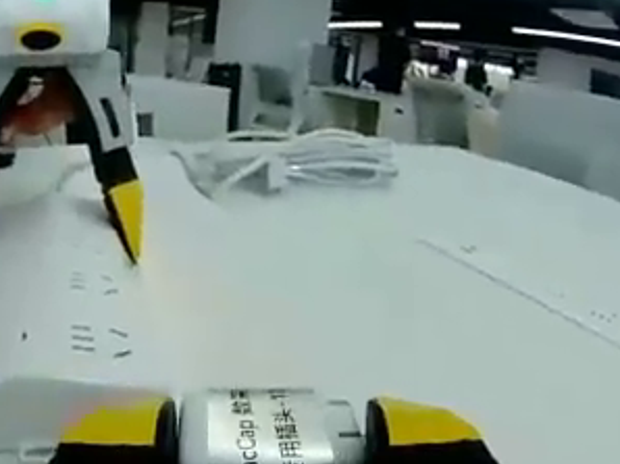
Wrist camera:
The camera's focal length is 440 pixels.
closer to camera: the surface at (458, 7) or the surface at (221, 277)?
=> surface at (221, 277)
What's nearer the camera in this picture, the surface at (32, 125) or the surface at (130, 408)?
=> surface at (130, 408)
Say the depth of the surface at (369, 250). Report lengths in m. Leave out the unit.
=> 0.323
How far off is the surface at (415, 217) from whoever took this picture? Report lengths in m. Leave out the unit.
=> 0.421
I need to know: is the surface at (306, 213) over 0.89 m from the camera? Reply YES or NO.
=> NO
